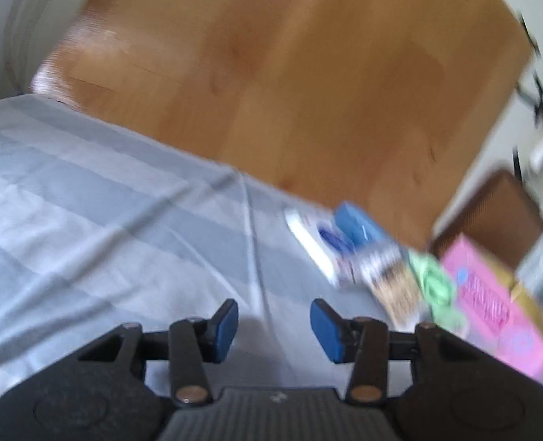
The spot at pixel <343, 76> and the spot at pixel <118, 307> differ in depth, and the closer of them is the spot at pixel <118, 307>.
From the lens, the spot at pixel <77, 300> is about 4.9 inches away.
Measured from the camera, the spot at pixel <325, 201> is 19.0 inches away.
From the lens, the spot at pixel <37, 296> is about 4.3 inches away.
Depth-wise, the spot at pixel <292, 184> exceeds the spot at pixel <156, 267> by 11.0 inches.
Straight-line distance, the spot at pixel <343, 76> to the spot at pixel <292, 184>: 7.5 inches.
